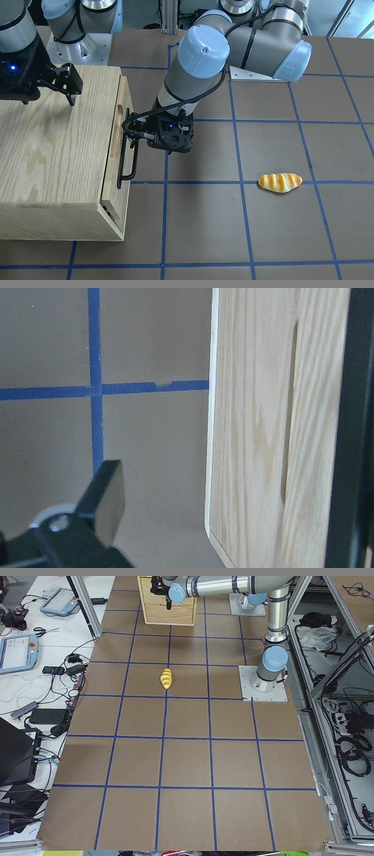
Move the end effector until it points at the bar seen at (x=360, y=414) — how far in each direction, sideways and vertical? No need to be exact. Answer in a sentence.
That's 4 cm right and 4 cm up.
